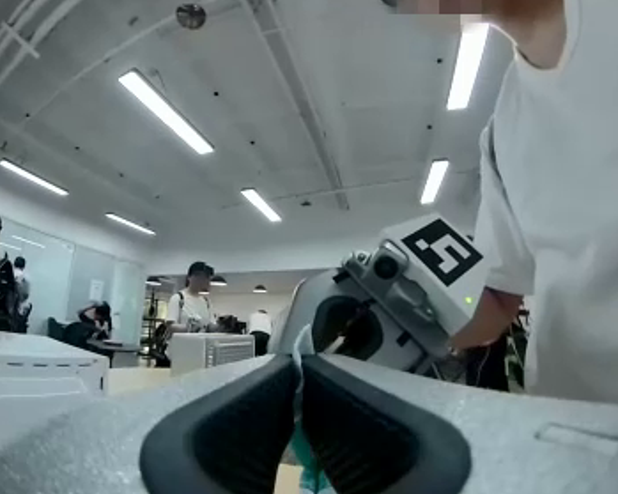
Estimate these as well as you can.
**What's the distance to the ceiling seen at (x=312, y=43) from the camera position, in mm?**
Looks like 2148 millimetres.

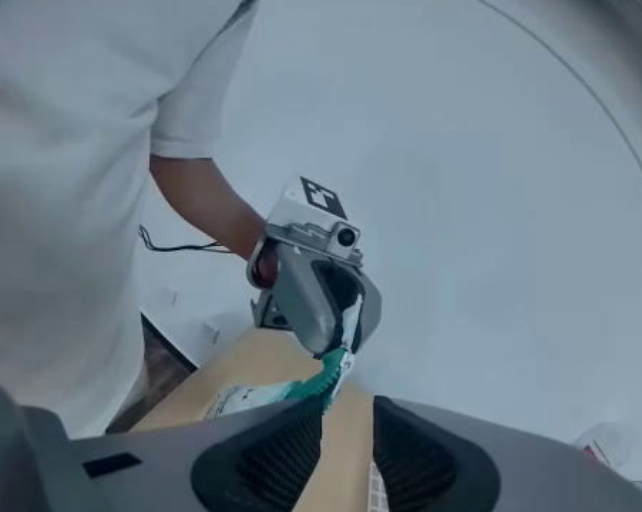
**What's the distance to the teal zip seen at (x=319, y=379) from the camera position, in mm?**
Looks like 108 millimetres.

